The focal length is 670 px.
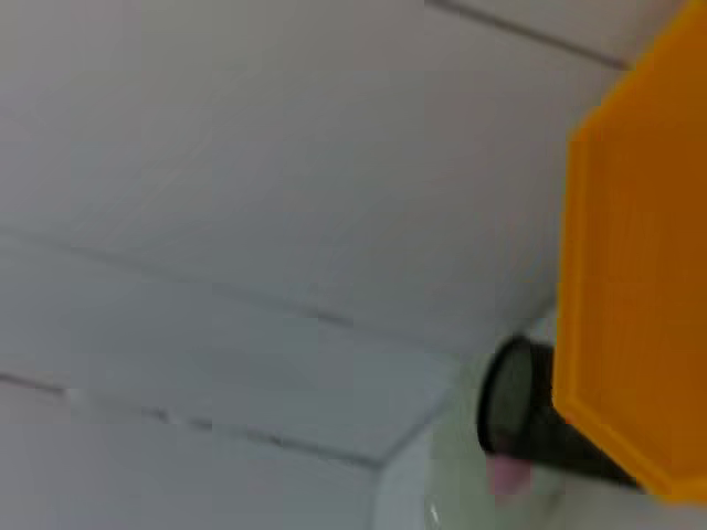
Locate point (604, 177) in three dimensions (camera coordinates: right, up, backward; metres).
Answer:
(0.142, 0.052, -0.393)

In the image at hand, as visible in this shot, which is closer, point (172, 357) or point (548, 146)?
point (548, 146)

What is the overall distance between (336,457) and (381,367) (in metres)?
0.319

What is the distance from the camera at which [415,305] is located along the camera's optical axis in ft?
2.243

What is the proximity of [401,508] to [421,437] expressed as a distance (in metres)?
0.098

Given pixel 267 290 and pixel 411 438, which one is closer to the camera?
pixel 267 290

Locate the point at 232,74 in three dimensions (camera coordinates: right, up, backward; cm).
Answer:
(-9.2, 13.8, -48.4)

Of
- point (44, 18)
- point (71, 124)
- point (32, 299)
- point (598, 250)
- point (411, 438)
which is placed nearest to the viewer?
point (598, 250)

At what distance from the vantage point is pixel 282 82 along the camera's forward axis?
0.482m

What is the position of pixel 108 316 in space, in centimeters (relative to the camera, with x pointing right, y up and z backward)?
(-29.7, -5.9, -79.5)

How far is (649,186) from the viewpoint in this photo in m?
0.395

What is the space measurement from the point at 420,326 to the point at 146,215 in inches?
11.81

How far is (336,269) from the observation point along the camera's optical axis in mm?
653

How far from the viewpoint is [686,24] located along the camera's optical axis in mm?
340

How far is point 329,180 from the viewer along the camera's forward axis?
0.554m

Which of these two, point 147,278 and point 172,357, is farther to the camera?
point 172,357

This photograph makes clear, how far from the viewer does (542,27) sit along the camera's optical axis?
42.1cm

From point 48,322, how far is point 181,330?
17.4cm

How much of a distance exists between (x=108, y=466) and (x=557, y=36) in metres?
0.846

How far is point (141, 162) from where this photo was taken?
0.571m

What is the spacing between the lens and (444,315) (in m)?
0.691

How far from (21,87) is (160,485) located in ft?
2.096

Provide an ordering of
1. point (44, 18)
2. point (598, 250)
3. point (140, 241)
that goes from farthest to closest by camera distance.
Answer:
point (140, 241), point (44, 18), point (598, 250)
